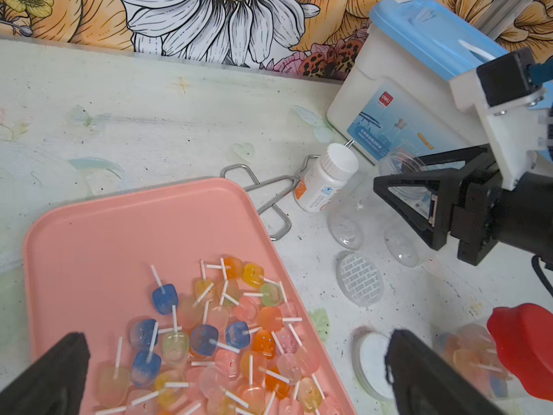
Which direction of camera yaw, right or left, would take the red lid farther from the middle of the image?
left

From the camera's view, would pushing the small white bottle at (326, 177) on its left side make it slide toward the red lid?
yes

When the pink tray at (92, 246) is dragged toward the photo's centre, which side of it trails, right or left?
left

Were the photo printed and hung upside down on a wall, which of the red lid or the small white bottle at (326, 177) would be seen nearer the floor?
the small white bottle

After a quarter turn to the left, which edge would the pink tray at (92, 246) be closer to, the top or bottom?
bottom

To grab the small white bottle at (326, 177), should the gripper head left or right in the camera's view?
right

